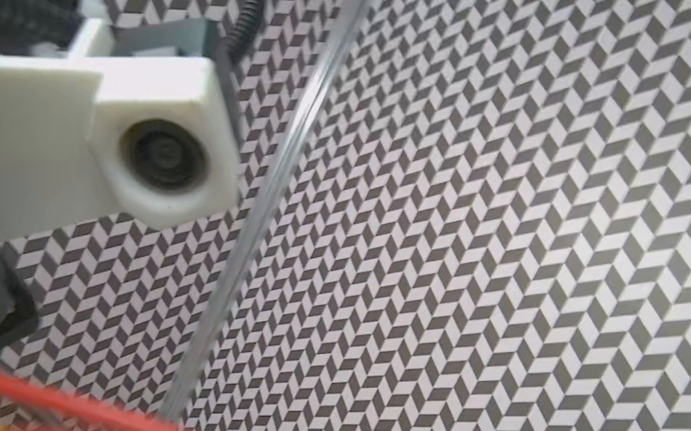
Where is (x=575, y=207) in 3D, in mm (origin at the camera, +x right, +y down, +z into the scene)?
(288, -3, 658)

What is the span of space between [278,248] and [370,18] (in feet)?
1.330

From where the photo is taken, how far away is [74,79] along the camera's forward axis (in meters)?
0.122

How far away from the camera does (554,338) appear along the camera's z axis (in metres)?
0.612

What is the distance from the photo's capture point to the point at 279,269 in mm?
875

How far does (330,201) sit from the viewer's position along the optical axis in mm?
862

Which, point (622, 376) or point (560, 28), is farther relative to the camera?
point (560, 28)

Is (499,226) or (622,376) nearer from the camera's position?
(622,376)

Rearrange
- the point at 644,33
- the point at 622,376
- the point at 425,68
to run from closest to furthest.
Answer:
1. the point at 622,376
2. the point at 644,33
3. the point at 425,68

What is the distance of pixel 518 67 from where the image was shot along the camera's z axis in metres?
0.762

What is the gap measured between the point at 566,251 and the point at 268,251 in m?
0.485

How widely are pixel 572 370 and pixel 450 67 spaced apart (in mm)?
457

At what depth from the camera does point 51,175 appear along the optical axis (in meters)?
0.132

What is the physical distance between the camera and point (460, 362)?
660mm

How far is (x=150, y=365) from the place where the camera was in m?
0.856

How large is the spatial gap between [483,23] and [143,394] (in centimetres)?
80.8

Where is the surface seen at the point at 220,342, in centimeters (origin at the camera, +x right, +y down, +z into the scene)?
(-23.1, 22.6, 89.2)
